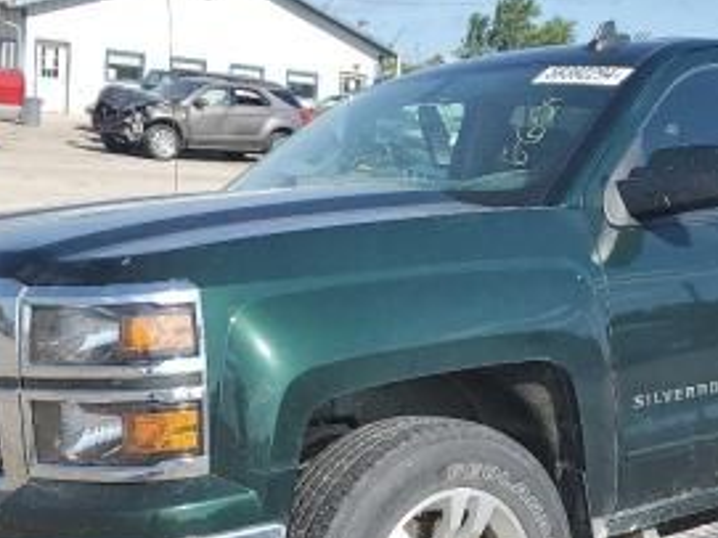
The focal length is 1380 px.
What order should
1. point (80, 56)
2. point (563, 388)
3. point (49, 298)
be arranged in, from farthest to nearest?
point (80, 56) → point (563, 388) → point (49, 298)

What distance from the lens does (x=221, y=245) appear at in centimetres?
333

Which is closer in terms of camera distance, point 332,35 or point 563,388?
point 563,388

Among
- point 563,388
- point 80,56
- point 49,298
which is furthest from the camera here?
point 80,56

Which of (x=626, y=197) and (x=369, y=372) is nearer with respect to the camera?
(x=369, y=372)

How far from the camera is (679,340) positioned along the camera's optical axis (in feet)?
13.1

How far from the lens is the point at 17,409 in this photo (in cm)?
322

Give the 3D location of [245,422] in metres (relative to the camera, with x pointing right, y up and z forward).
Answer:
(-0.26, -0.35, 3.19)

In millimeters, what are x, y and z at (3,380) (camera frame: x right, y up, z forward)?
(-795, -255, 3233)

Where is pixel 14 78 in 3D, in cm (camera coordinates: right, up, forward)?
(-626, 347, 2666)

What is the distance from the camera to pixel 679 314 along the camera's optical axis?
158 inches

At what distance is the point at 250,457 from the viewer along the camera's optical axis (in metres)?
3.20

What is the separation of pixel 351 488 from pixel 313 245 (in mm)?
600

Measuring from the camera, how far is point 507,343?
361cm

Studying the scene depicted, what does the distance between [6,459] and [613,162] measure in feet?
6.20

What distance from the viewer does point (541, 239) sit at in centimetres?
378

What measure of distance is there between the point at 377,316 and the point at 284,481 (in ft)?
1.51

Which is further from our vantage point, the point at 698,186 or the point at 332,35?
the point at 332,35

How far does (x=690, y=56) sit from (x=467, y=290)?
1.37 meters

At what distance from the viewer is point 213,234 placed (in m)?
3.44

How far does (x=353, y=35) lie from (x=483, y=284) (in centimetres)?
4107

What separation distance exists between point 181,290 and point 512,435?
1.22m

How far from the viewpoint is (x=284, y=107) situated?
29374 mm
